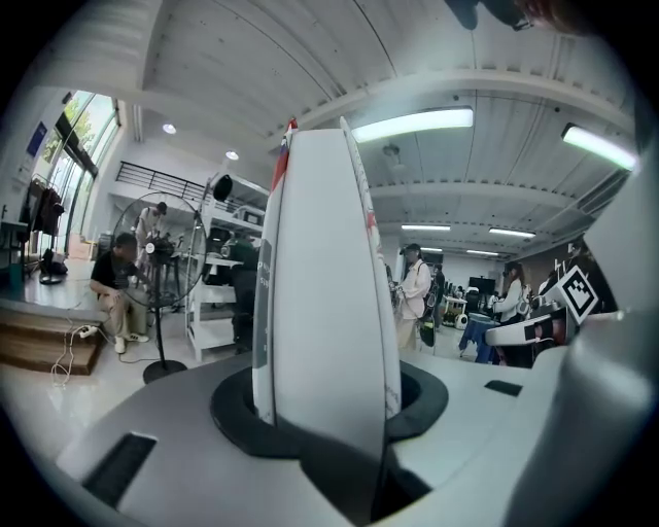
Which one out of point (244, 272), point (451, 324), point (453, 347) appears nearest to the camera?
point (244, 272)

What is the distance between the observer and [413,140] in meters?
1.585

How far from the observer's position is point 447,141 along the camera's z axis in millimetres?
1386

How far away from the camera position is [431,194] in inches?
95.88

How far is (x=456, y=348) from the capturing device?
220.6cm

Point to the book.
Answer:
(324, 300)

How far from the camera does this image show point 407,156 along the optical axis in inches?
76.00

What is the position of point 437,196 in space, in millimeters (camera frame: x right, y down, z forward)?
(2245, -1394, 2659)

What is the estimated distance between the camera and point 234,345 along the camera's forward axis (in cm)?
165.3

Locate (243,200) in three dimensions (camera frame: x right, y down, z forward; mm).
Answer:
(-1145, -882, 1915)

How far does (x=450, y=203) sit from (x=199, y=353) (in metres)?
4.784

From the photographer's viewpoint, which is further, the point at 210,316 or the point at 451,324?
the point at 451,324

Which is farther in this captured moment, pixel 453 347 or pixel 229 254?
pixel 453 347

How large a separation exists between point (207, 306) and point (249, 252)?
4.199ft

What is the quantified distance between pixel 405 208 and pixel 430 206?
0.623m

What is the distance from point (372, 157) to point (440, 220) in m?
2.917

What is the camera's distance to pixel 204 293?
1.394 m

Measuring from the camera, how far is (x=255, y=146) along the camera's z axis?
1.898 m
